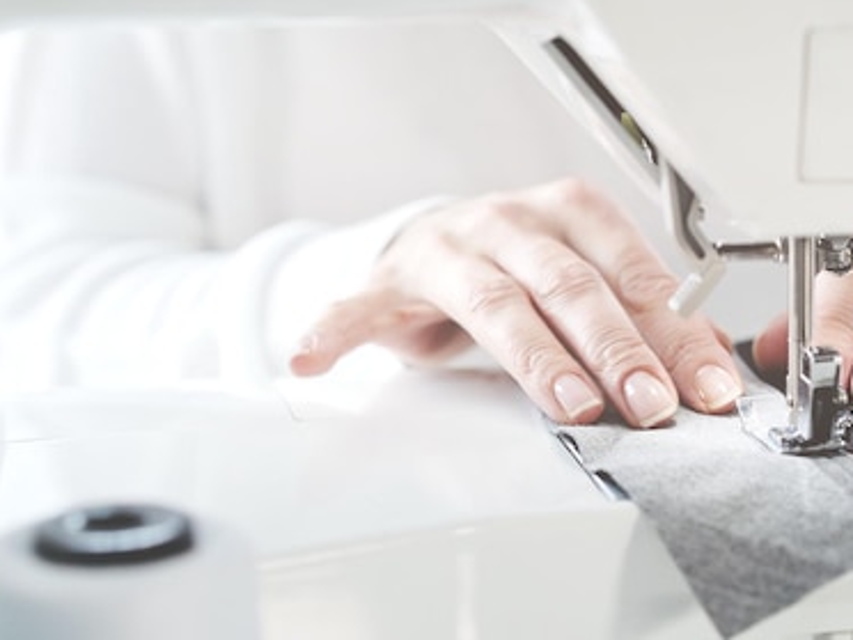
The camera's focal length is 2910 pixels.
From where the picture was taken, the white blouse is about 1.08 m away.
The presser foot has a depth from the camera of 0.70 m.
